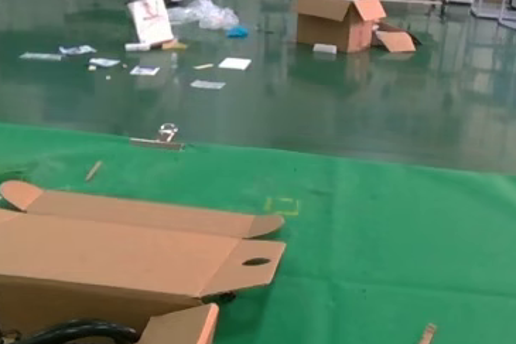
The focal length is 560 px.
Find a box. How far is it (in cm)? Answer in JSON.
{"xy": [337, 21], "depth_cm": 402.4}
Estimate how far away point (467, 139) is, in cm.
283.1
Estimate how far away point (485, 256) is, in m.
0.556
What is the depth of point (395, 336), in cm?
44.9
